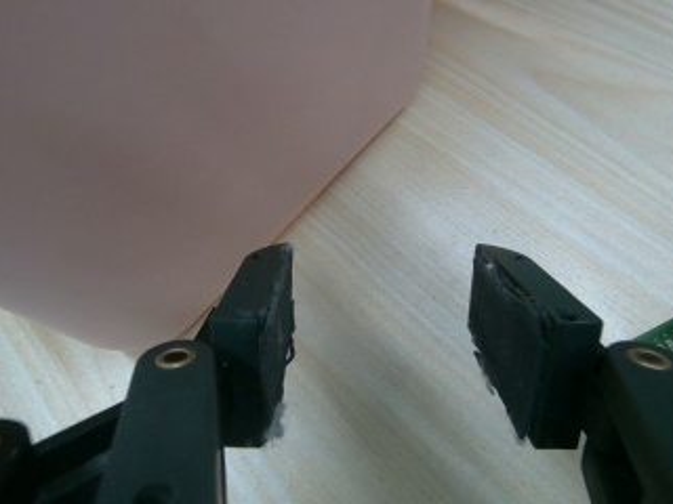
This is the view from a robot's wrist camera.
Along the viewing direction, how far away is the spot at pixel (308, 59), in centimetres? Just the number. 11.3
What distance separates the spot at pixel (228, 227) from the camera, in centimetres? Just the number. 12.7
Do you think the spot at pixel (144, 162) or the spot at pixel (659, 215) is closer to the camera? spot at pixel (144, 162)
